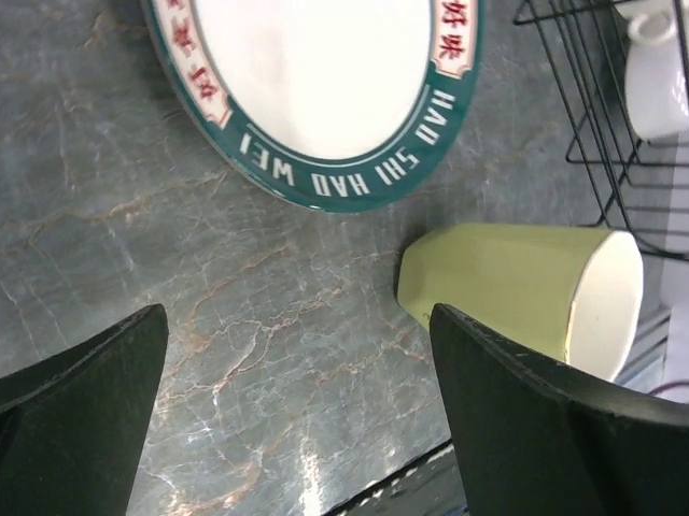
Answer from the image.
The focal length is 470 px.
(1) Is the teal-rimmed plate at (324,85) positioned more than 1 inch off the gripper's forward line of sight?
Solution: No.
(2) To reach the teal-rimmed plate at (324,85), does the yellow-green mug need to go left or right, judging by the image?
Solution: Left.
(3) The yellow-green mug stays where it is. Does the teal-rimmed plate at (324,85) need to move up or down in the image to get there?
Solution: Down.
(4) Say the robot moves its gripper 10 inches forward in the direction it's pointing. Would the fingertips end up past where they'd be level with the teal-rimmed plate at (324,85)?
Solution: Yes.
